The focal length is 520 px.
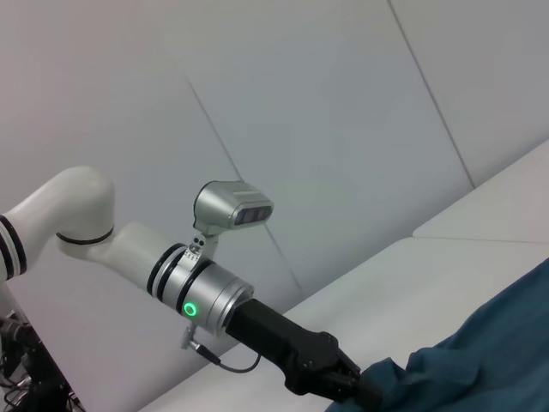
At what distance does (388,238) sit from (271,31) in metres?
0.433

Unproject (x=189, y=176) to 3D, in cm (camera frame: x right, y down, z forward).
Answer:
(-15.4, -5.5, 88.8)

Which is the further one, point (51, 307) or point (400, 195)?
point (400, 195)

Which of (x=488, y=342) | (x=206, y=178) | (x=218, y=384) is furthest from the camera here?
(x=206, y=178)

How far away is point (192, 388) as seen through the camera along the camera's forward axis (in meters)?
0.815

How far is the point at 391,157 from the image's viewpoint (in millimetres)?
980

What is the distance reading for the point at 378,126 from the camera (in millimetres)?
968

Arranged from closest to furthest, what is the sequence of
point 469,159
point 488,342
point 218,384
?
point 488,342 → point 218,384 → point 469,159

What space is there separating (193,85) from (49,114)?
230 mm

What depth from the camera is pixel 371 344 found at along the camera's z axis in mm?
621

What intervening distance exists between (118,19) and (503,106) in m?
0.721

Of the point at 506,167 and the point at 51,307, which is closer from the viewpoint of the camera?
the point at 51,307

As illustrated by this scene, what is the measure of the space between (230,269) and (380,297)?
11.57 inches

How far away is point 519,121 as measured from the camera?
1.031 metres

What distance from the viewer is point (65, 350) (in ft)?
2.794

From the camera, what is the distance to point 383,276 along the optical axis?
810mm

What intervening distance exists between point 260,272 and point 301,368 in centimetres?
46.9

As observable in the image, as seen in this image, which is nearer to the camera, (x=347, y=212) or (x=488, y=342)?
(x=488, y=342)

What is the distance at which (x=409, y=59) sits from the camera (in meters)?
0.967

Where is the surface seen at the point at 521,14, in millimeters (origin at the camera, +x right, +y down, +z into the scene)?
(462, -372, 1004)

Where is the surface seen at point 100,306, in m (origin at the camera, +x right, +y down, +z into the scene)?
(-0.293, 0.162, 0.861)

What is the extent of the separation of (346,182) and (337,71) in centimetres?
20.0

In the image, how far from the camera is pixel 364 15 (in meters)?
0.938
